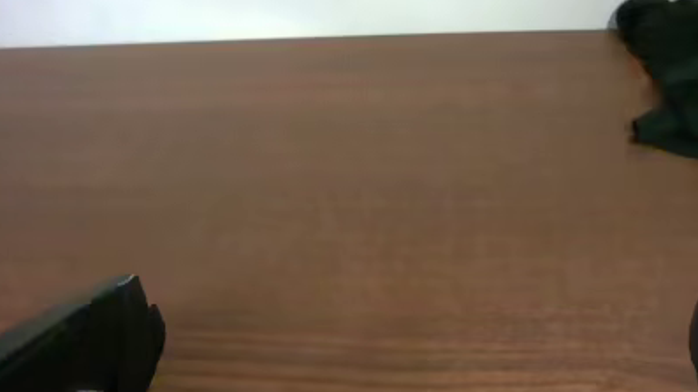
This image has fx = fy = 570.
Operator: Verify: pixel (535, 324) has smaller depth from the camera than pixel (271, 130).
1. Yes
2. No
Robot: 1. Yes
